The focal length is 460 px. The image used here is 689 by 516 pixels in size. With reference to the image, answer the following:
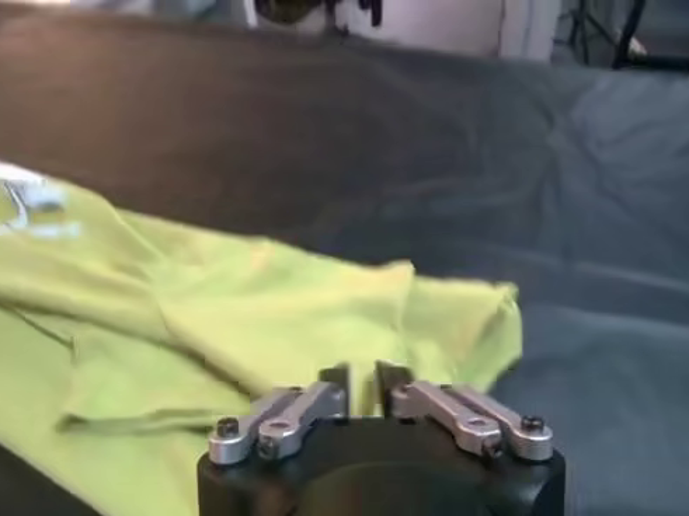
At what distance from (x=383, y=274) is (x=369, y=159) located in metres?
0.153

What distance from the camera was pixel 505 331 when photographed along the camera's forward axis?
0.870 feet

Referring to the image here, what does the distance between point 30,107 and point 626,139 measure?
0.618m

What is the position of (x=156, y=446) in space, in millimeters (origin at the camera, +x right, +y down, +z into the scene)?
(-104, 104, 252)

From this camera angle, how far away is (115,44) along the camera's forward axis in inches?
24.49

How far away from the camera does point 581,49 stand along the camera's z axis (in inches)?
82.01

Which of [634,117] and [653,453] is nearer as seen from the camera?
[653,453]

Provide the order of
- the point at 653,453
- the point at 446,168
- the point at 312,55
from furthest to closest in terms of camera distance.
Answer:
the point at 312,55 > the point at 446,168 > the point at 653,453

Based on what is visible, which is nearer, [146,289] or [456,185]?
[146,289]

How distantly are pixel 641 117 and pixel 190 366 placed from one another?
1.429 ft

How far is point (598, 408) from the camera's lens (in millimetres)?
243

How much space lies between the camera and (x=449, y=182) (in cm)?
37.8

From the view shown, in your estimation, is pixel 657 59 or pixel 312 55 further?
pixel 657 59

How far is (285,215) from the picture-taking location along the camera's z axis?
36.7 centimetres

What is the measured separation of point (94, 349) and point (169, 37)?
496mm

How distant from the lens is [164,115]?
48.5 centimetres

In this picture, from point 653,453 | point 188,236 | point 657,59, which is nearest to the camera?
point 653,453

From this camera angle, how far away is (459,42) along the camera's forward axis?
2382 millimetres

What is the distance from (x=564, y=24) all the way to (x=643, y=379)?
8.483 ft

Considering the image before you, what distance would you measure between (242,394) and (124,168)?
272 mm

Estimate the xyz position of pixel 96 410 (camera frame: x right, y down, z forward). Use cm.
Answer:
(-13.9, 8.5, 25.5)

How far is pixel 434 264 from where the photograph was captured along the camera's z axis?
0.321 m

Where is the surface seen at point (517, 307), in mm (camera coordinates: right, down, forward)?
(102, 29, 272)
